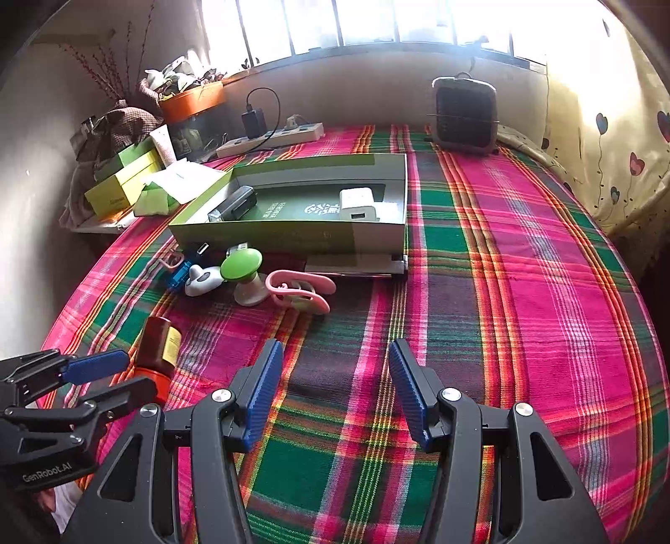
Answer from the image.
Between point (402, 442) and point (487, 291), the greater distance from the camera belongs to point (487, 291).
The z-distance from the camera to point (515, 367) is 12.2 cm.
The distance from the camera to point (271, 366) is 9.9 cm.
The depth of point (225, 417) is 6.8 cm.
Measured from the camera, point (292, 152) is 44.2 cm away.
The distance of point (225, 417) from point (384, 110) is about 67.4 cm.
The distance from point (487, 291) to point (515, 367) is 6.2 cm.
Point (384, 110) has a depth from the camera of 52.8 cm.
